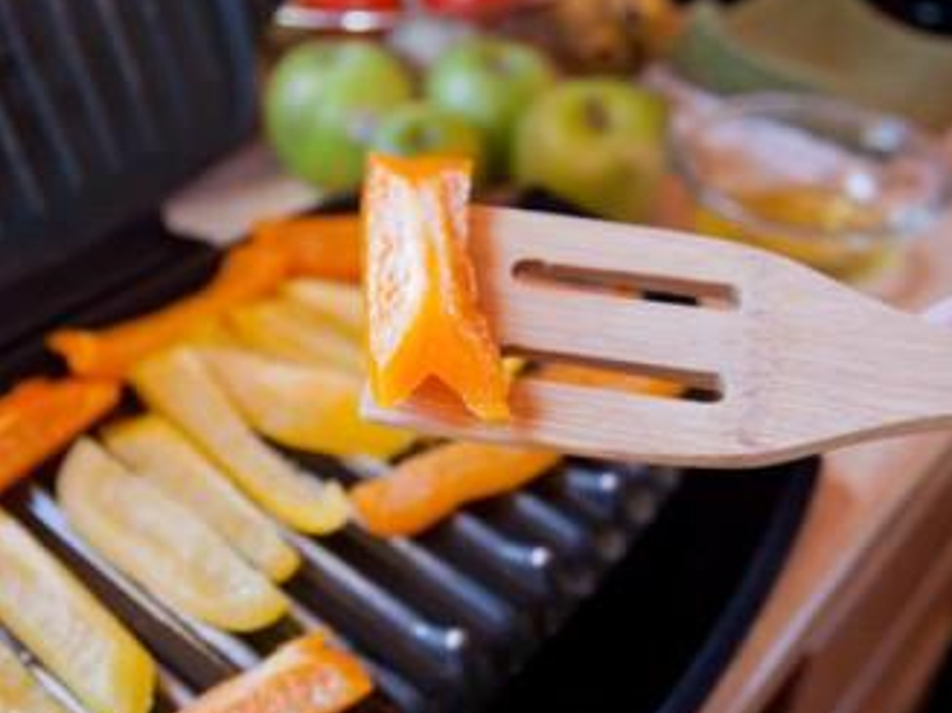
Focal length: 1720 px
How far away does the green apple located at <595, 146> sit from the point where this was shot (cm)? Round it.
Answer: Somewhere near 73 cm.
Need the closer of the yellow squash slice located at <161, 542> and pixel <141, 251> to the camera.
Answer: The yellow squash slice located at <161, 542> is closest.
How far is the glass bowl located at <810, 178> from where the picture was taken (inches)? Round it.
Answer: That's 32 in.
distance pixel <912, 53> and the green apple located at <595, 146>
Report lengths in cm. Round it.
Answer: About 22 cm apart.
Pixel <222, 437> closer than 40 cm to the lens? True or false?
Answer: False
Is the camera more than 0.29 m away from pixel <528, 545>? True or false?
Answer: True
